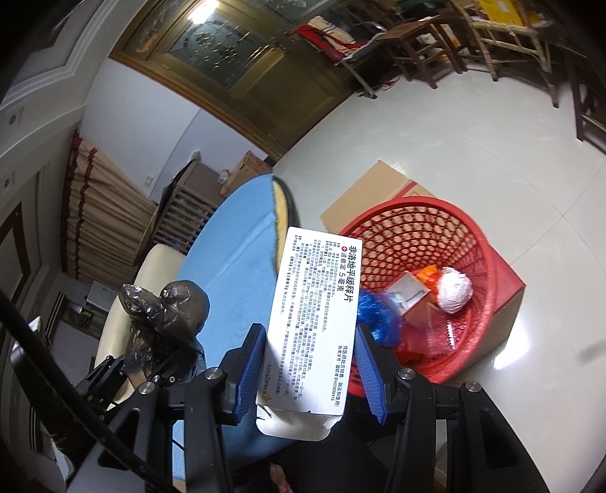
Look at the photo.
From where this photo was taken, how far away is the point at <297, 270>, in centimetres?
12.2 cm
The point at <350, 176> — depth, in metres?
1.404 m
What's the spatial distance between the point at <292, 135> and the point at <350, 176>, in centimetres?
141.9 cm
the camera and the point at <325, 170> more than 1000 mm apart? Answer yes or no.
yes
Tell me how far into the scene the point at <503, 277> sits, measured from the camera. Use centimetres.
25.5 cm
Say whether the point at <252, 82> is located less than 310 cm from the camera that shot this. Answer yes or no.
yes
